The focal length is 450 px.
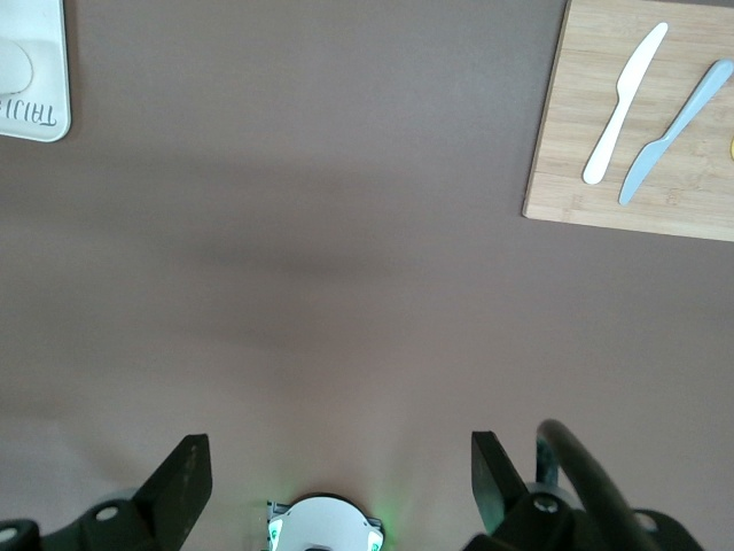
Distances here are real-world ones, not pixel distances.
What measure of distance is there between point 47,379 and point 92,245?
24.1 cm

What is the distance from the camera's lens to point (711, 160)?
507 mm

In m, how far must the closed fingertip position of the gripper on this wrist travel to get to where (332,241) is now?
0.424

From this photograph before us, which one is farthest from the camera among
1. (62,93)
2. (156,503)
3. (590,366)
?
(590,366)

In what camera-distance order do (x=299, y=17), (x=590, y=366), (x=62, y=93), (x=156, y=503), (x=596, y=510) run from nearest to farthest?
(x=596, y=510), (x=156, y=503), (x=299, y=17), (x=62, y=93), (x=590, y=366)

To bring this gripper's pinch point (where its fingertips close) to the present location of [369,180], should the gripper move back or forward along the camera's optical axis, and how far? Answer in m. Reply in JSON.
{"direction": "forward", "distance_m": 0.381}

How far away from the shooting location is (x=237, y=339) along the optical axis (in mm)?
625

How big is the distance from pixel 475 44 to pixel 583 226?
0.252m

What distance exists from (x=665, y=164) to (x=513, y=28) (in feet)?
0.774

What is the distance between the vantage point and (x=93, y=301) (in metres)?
0.619

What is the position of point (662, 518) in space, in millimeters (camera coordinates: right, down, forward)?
(63, 52, 95)

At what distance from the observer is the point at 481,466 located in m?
0.134

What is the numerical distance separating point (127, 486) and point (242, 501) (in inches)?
7.57

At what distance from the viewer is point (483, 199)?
1.786ft

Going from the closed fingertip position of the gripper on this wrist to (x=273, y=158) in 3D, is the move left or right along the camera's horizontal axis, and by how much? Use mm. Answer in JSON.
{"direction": "left", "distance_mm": 107}

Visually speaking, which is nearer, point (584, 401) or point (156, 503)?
point (156, 503)

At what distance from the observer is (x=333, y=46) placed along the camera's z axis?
499 mm

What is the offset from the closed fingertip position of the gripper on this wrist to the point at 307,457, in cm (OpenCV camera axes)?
(-8.5, 21.9, 52.2)

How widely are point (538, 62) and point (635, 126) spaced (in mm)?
133

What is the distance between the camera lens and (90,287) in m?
0.612

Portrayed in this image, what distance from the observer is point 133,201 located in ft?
1.866

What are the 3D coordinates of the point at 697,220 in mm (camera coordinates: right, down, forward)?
(397, -68, 532)

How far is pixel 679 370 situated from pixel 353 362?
0.448 metres

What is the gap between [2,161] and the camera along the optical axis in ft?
1.843

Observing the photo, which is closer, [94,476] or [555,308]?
[555,308]

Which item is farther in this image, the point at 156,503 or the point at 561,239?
the point at 561,239

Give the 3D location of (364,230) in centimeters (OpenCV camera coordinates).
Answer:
(-0.7, -6.0, 56.5)
